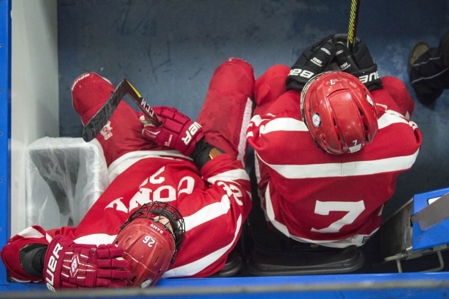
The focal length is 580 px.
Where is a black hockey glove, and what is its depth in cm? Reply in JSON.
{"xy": [357, 62], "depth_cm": 245.0}
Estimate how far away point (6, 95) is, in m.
2.198
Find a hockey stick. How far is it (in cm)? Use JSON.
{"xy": [112, 108], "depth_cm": 216.7}
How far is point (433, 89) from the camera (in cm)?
279.7
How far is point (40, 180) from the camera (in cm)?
241.4
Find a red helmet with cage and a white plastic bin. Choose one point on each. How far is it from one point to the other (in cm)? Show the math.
Red helmet with cage: pixel (150, 242), depth ≈ 186.1 cm
White plastic bin: pixel (62, 180), depth ≈ 249.6 cm
Difference across the image ≈ 49.2 cm
Depth difference = 249.6 - 186.1 = 63.5 cm
Straight-line distance = √(difference across the image² + depth difference²) = √(49.2² + 63.5²) = 80.3 cm
